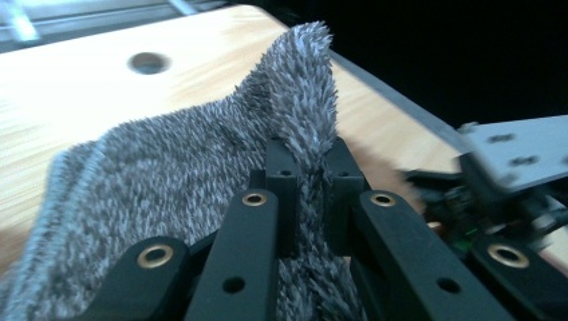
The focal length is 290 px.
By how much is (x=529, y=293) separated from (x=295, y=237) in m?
0.055

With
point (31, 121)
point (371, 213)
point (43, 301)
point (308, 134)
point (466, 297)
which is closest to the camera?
point (466, 297)

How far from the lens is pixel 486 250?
0.061 metres

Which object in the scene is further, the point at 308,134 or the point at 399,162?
the point at 399,162

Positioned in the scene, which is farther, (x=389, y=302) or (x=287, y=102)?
(x=287, y=102)

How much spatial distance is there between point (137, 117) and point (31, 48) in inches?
6.80

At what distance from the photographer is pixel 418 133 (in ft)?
1.328

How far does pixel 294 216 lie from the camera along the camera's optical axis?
0.286ft

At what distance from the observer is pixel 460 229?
197 mm

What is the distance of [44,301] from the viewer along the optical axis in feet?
0.583

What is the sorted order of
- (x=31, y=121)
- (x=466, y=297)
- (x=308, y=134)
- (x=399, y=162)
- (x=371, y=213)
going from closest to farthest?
(x=466, y=297) → (x=371, y=213) → (x=308, y=134) → (x=31, y=121) → (x=399, y=162)

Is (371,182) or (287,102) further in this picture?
(371,182)

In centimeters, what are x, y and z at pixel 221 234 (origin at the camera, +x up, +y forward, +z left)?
(-1.7, 6.4, 1.3)

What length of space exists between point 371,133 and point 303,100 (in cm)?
29.9

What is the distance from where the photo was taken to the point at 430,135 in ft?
1.332

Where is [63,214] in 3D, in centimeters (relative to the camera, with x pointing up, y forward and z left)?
(-4.1, 21.4, 16.3)

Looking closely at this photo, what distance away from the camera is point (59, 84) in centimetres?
32.5

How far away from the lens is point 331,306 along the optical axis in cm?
8.4

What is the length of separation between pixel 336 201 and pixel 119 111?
31.1 centimetres

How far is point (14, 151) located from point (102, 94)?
10.2 cm

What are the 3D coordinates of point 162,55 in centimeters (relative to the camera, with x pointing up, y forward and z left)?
(14.3, 39.5, 16.4)

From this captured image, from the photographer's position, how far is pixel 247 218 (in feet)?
0.229

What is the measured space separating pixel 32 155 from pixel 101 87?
10.9cm
